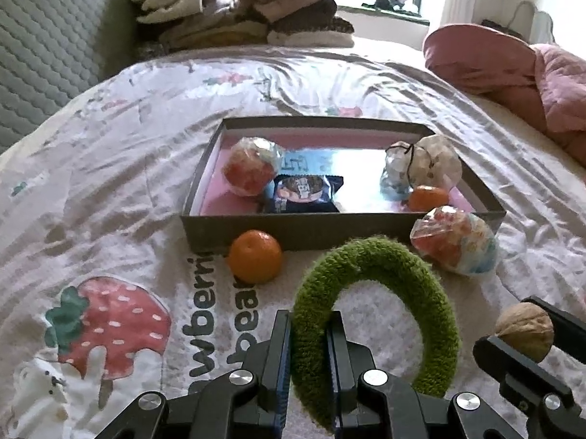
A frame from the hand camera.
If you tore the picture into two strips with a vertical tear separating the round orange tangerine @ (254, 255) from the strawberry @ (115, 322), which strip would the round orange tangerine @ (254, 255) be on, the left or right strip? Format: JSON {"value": "right"}
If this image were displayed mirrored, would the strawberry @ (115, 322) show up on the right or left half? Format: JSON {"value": "right"}
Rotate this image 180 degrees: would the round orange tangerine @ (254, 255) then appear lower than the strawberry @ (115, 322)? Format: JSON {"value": "yes"}
